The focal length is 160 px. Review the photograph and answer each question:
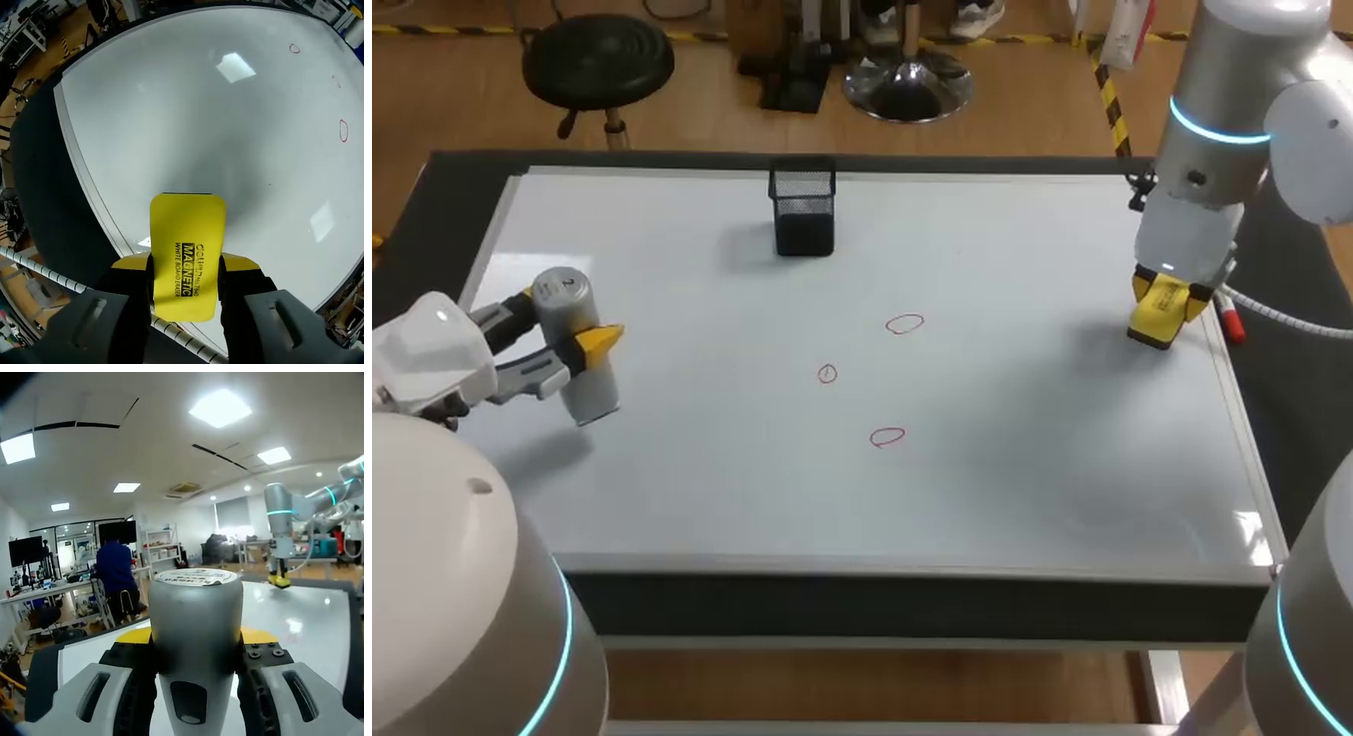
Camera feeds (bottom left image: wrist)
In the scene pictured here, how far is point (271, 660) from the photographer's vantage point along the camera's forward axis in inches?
2.15

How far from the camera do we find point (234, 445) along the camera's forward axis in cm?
227.2

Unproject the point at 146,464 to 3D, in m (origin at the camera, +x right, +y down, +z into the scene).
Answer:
(-0.739, -1.775, 2.782)

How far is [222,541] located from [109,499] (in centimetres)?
409.0

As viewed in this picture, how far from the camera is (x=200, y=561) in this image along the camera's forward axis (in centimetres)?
602.1

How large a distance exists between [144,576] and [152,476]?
2.968 meters

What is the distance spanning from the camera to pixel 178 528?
5.624 meters

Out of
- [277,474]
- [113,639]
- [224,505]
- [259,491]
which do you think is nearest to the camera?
[113,639]

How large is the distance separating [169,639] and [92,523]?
6.177 metres

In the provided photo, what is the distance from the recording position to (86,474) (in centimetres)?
254.4

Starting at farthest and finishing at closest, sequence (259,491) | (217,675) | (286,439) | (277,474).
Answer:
(259,491), (277,474), (286,439), (217,675)

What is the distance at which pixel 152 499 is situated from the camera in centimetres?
514.6

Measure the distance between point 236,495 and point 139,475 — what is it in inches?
136.15

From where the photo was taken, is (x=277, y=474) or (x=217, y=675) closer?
(x=217, y=675)

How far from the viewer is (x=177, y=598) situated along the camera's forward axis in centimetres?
6.8

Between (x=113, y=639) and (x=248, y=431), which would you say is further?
(x=248, y=431)

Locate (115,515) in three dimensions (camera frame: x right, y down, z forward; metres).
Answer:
(-2.533, -1.476, 5.607)

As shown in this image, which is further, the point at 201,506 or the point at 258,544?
the point at 201,506

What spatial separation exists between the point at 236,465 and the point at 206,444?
1177 mm

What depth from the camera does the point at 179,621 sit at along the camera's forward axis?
0.221 ft

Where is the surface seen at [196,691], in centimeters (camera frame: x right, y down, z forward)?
(0.5, 7.4, 6.3)

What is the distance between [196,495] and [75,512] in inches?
167.76

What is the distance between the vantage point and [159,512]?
531.3cm
